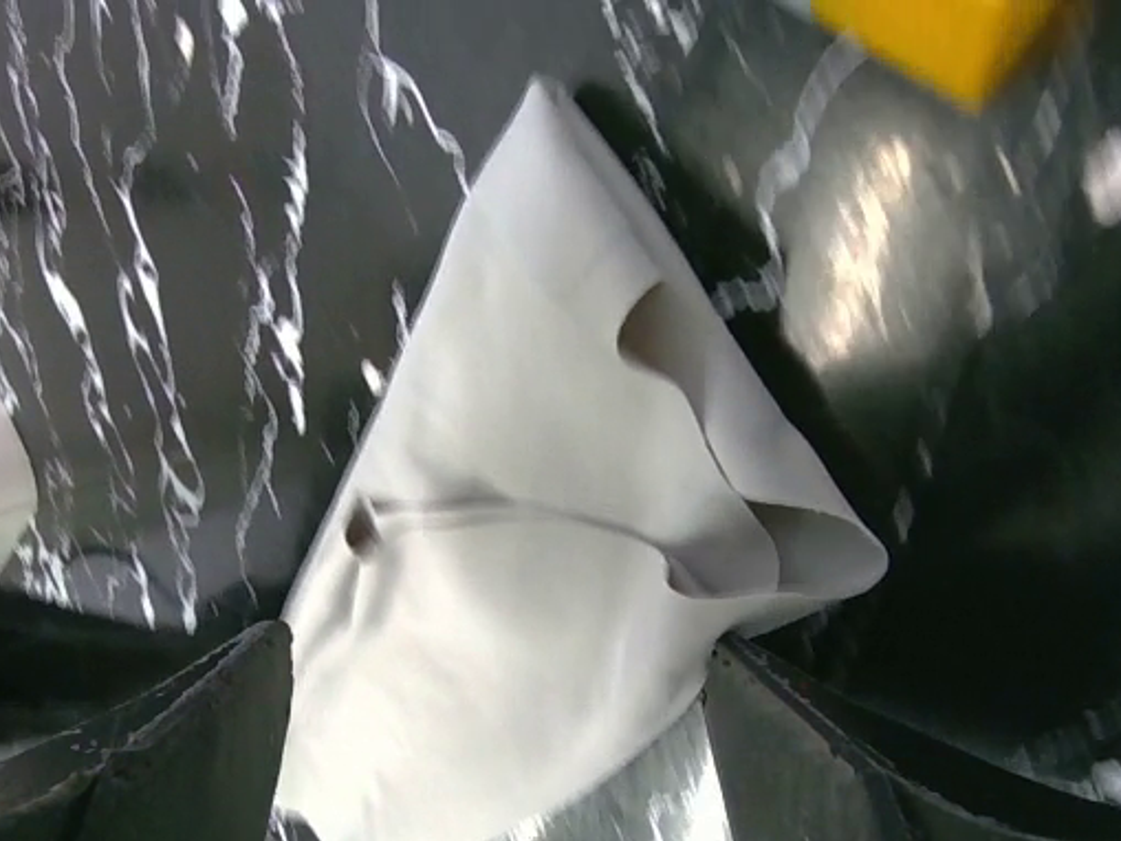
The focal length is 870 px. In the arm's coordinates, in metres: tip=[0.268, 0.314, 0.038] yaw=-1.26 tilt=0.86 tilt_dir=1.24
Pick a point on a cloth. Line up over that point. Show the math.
Cloth: pixel (578, 494)
Spot straight below the gripper: (569, 607)
Gap right in the image ≈ 0.001 m
Gap up in the image ≈ 0.023 m
Image right, in the arm's axes = (cos(yaw), sin(yaw)) = (cos(-1.26), sin(-1.26)) = (0.306, -0.952)
Image up, in the arm's axes = (-sin(yaw), cos(yaw)) = (0.952, 0.306)
Move = gap right × image right + gap up × image up = 0.001 × (0.306, -0.952) + 0.023 × (0.952, 0.306) = (0.022, 0.006) m
Goal = tip + move = (0.268, 0.314) + (0.022, 0.006) = (0.290, 0.320) m
Distance to move = √(0.022² + 0.006²) = 0.023 m
Lined up before moving (within 0.02 m)? 0.023 ≥ 0.02, so no
